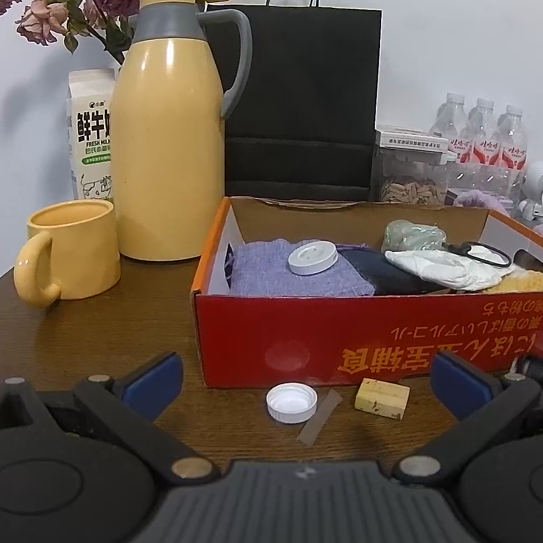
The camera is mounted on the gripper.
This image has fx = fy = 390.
### The small white cap near <290, 403> — how wide is it in reality, in millimeters? Roughly is fine.
Approximately 29 mm

### how far away is the orange-edged cardboard box near <256, 342> from the camera in this shot
Give it in millimeters. Roughly is fine.
Approximately 222 mm

